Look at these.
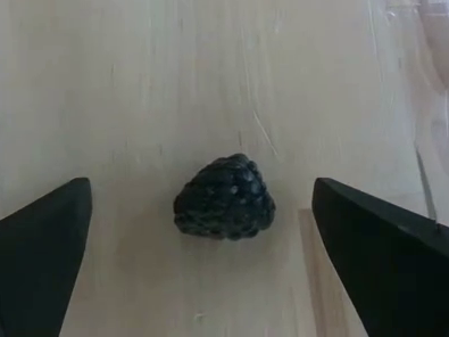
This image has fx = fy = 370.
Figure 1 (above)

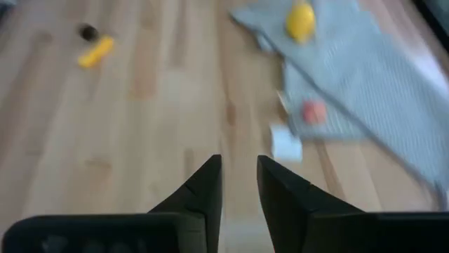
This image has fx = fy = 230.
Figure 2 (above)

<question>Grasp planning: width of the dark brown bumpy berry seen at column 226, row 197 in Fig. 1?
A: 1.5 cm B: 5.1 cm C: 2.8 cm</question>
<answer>C</answer>
